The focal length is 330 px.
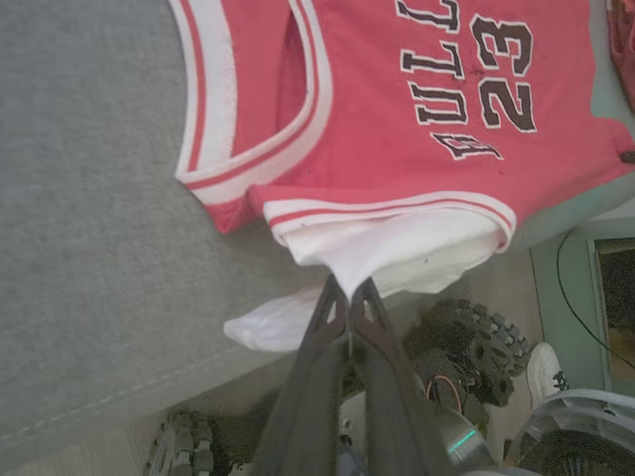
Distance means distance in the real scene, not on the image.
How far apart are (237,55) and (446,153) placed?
0.142 m

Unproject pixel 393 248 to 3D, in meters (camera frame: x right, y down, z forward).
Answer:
(0.028, 0.004, 0.115)

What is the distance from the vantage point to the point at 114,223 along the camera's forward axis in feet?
0.440

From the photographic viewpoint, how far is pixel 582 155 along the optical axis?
28.4cm

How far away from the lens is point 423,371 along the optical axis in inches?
19.73

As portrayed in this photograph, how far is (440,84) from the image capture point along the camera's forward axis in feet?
0.716

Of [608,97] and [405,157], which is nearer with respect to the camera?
[405,157]

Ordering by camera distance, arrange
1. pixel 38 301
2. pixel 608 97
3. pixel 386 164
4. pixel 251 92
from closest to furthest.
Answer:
1. pixel 38 301
2. pixel 251 92
3. pixel 386 164
4. pixel 608 97

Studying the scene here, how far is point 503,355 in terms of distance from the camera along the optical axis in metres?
0.537

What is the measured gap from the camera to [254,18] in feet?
0.488

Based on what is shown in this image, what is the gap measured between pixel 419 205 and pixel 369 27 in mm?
120

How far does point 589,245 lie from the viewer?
702 mm

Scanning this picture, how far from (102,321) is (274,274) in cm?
7.6

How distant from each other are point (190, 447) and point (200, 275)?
266 mm

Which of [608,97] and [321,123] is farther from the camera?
[608,97]

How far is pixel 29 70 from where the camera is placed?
0.384 ft

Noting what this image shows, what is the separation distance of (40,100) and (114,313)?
87mm

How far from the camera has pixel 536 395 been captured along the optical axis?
766mm

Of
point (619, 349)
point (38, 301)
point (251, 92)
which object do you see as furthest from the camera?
point (619, 349)

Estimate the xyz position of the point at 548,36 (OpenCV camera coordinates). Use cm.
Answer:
(22.7, -19.9, 28.4)

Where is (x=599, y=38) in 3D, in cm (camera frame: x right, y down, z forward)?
(36.3, -25.9, 36.1)

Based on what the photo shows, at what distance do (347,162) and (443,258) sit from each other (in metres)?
0.077

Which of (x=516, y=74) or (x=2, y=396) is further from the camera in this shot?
(x=516, y=74)
